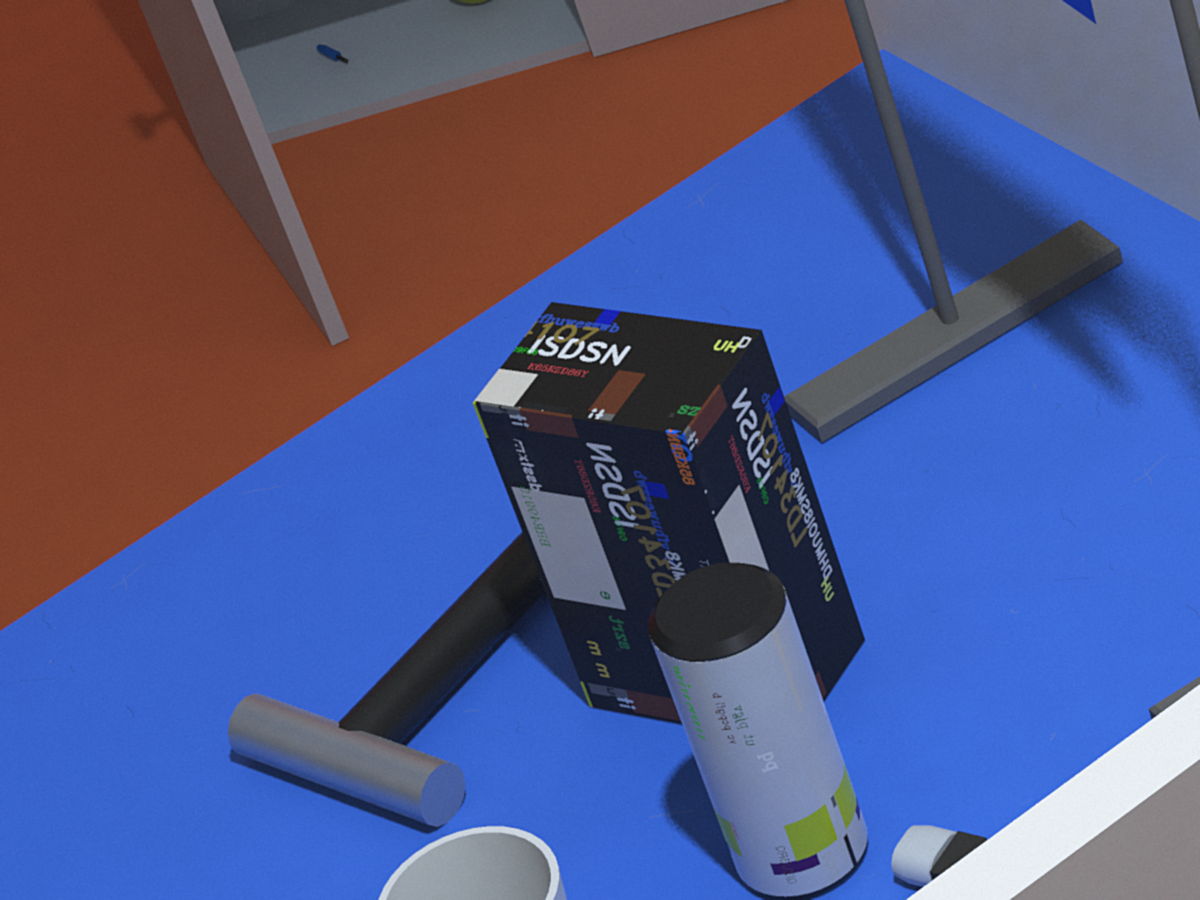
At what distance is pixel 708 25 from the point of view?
366.6 centimetres

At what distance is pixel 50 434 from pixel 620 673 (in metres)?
1.664

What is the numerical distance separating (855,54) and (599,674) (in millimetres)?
1741

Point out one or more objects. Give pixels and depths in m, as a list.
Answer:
- plug (931, 852): 1.765 m

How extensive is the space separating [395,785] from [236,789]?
0.092 m

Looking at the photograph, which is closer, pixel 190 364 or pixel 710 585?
pixel 710 585

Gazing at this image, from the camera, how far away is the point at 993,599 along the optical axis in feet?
6.209

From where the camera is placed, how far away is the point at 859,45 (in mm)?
1932

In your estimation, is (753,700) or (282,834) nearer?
(753,700)

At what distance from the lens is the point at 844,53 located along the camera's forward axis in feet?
11.751

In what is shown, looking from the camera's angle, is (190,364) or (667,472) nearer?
(667,472)

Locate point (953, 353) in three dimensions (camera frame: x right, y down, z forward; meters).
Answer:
(0.153, -0.042, 2.013)

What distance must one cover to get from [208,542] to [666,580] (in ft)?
1.040

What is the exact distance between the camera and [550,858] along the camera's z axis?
1689mm

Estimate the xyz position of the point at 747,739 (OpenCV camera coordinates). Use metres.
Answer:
(0.055, 0.108, 1.735)

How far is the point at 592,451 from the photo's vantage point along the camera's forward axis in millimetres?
1794

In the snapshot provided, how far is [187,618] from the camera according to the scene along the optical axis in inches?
80.06

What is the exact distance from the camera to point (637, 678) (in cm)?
188.0
